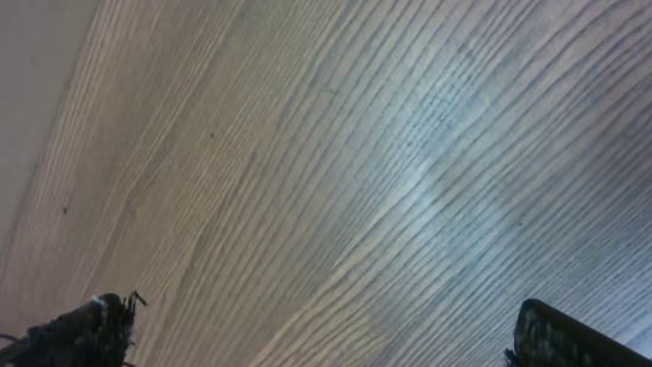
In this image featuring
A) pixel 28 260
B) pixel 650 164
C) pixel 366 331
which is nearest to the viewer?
pixel 650 164

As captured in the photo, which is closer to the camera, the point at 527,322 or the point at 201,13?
the point at 527,322

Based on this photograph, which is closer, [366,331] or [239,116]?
[366,331]

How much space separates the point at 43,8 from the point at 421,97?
15.06 inches

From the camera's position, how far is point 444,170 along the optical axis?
27.6cm

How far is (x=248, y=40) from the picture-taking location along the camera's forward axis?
13.20 inches

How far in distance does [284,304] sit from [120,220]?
0.730 feet

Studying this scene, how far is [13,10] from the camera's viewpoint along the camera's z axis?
36.5cm

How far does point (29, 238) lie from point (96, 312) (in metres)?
0.566

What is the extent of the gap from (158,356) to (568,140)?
17.60 inches

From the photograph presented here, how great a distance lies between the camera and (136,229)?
0.428m

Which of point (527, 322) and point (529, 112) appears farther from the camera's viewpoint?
point (529, 112)

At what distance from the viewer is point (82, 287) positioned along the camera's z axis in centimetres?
48.4

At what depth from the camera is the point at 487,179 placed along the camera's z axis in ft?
0.868

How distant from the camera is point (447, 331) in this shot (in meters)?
0.289

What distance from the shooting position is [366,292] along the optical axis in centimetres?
31.4

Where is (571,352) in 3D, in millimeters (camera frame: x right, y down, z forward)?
(46, 32, 73)

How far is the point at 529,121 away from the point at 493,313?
0.441 ft

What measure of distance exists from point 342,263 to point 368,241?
31mm

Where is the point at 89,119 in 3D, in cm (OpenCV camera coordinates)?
(-27.0, -7.3, 44.1)

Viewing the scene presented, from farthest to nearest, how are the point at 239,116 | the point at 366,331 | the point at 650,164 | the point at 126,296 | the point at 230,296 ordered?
1. the point at 126,296
2. the point at 230,296
3. the point at 239,116
4. the point at 366,331
5. the point at 650,164

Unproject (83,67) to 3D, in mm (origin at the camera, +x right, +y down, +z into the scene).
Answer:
(-274, -131, 435)

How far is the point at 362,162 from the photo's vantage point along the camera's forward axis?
11.92 inches
